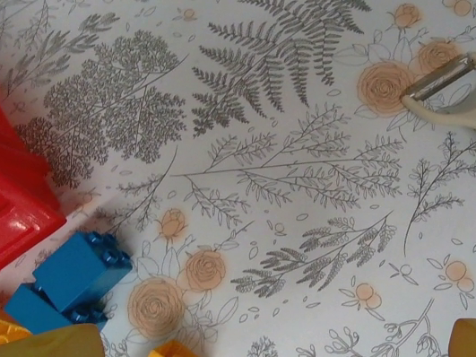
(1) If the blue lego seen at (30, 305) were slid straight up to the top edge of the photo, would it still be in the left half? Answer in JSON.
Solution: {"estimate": "yes"}
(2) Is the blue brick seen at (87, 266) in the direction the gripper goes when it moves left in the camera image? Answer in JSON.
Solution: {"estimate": "yes"}
